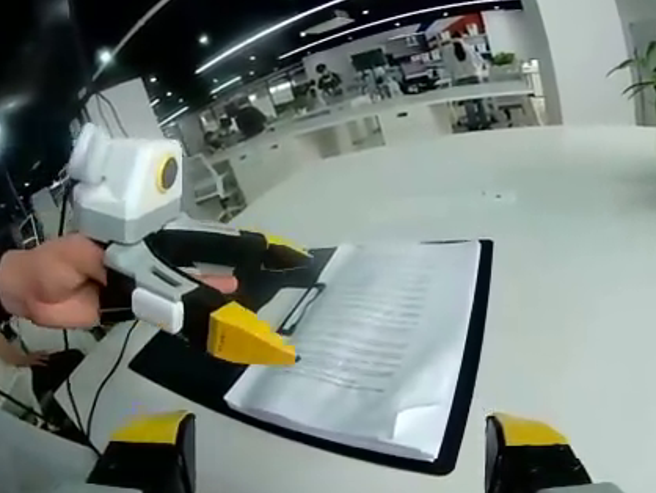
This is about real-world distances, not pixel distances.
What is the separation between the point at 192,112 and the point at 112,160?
5335 mm

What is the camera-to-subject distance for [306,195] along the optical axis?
885 mm

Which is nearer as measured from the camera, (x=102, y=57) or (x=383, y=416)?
(x=383, y=416)

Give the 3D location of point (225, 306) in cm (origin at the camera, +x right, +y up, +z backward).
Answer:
(-5.5, -3.2, -17.0)

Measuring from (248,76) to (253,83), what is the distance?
0.536 feet

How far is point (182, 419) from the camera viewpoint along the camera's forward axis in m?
0.077

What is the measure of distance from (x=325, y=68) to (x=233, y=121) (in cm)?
177.3

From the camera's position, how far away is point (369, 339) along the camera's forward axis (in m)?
0.317

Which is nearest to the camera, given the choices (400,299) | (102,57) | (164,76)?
(400,299)

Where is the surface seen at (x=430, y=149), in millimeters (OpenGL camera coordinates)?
(302, 291, -924)

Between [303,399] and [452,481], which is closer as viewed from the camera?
[452,481]

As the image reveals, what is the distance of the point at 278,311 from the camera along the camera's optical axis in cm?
42.7

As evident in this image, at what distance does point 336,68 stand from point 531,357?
5608 millimetres

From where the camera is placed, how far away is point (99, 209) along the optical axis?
0.561 feet

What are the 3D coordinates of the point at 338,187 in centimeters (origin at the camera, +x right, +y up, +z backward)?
(2.6, 15.3, -85.4)

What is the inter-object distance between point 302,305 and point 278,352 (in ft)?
0.826

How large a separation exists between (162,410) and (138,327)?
0.271 metres

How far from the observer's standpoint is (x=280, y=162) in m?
2.748

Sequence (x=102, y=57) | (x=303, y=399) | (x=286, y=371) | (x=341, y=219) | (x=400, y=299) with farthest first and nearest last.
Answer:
1. (x=102, y=57)
2. (x=341, y=219)
3. (x=400, y=299)
4. (x=286, y=371)
5. (x=303, y=399)

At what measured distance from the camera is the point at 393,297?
14.37 inches

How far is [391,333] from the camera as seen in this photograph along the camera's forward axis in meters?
0.315

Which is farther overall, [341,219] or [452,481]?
[341,219]

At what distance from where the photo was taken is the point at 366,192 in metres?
0.745
